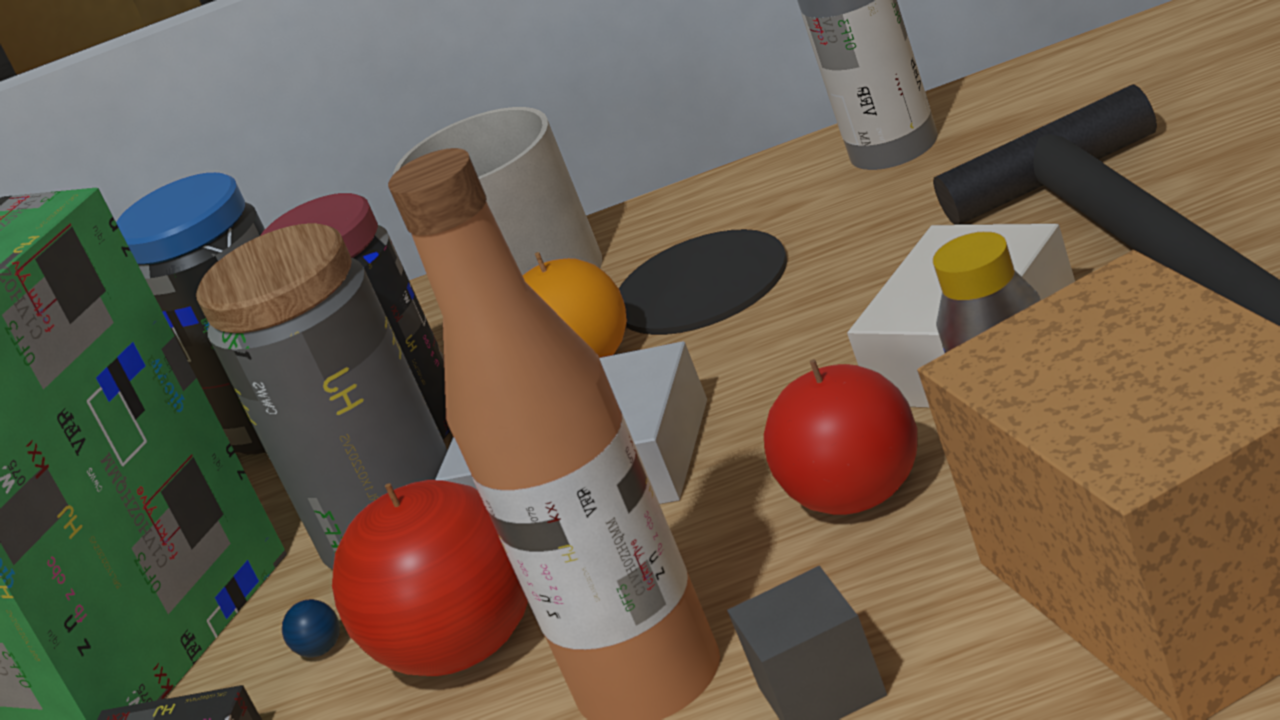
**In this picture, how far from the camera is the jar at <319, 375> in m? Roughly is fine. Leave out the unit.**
0.96

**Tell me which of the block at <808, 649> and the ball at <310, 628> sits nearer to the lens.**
block

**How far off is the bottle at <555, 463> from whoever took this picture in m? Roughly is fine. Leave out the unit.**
0.81

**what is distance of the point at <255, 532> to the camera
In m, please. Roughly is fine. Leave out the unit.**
1.05

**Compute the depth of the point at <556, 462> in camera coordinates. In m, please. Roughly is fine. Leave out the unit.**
0.81

